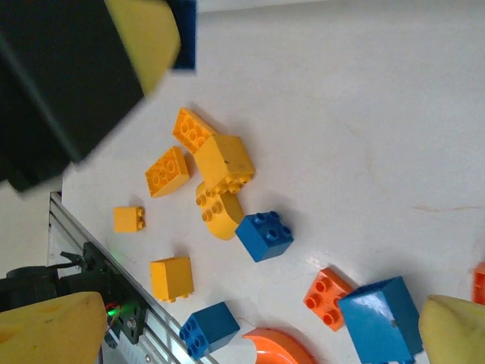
Q1. As the camera sees it, on which side, left or right, is the orange brick at pixel (327,288) free to be touched without a sideways swipe also catching the bigger blue lego at pixel (210,328)?
A1. right

Q2. Would an arrow drawn from the gripper pointing away from the bigger blue lego at pixel (210,328) aim to the right or left?
A2. right

Q3. Would the camera flash's light be weaker by the time it reached the yellow brick at pixel (172,280) than at the orange brick at pixel (327,288)?
A3. yes

Q4. If this image were displayed mirrored, would the orange brick at pixel (327,288) show up on the right or left half?
A4. left

Q5. If this photo were flipped vertically, would the yellow brick at pixel (172,280) appear on the right or left side of the gripper?
A5. left

Q6. Would nudging the yellow brick at pixel (172,280) a little to the right in the camera's view make the gap between the yellow brick at pixel (172,280) and the gripper smaller or larger?
A6. smaller

